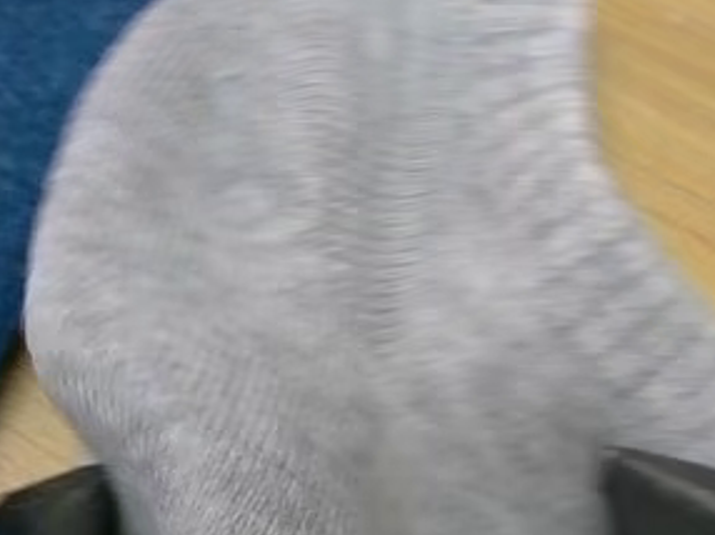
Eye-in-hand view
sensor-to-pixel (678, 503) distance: 8.6 centimeters
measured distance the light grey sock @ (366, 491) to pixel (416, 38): 6.6 centimeters
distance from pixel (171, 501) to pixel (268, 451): 1.0 centimeters
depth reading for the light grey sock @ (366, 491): 9.5 centimeters
